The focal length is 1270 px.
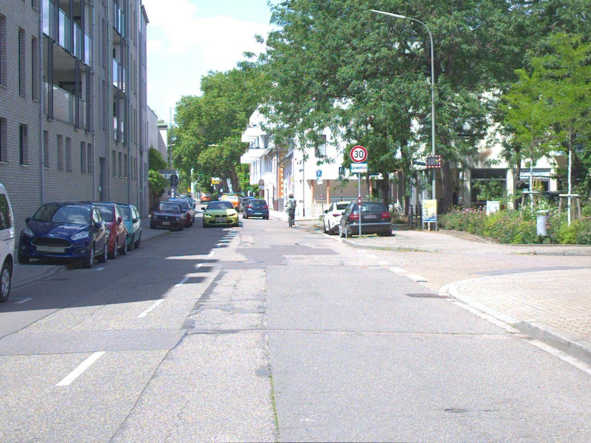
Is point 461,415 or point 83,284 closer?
point 461,415

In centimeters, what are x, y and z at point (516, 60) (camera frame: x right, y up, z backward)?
(946, 684, -5396)

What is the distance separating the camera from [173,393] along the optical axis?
9894mm

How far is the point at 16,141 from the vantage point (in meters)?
36.2

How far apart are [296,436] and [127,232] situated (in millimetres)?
26463

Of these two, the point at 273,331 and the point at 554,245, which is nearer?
the point at 273,331

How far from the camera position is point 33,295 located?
20.8 m

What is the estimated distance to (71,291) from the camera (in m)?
21.6

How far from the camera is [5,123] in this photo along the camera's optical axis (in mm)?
34362

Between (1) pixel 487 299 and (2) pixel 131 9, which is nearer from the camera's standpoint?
(1) pixel 487 299

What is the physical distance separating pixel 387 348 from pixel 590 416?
4061mm

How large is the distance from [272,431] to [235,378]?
7.94ft

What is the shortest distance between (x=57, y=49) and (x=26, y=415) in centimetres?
3954

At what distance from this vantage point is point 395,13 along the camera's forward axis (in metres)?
53.2

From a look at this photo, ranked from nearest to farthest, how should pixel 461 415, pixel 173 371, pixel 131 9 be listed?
pixel 461 415
pixel 173 371
pixel 131 9

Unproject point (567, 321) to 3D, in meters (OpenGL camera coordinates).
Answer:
(3.38, -1.24, -15.70)

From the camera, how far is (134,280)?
24769 millimetres

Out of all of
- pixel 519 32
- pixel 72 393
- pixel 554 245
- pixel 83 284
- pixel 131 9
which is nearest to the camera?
pixel 72 393

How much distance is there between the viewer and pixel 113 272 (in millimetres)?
27455

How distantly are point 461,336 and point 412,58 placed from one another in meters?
50.4

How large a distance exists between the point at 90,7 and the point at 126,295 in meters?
37.8

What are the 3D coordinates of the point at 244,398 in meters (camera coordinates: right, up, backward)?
(-0.38, -1.31, -9.42)

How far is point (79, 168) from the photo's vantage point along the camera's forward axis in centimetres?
4848
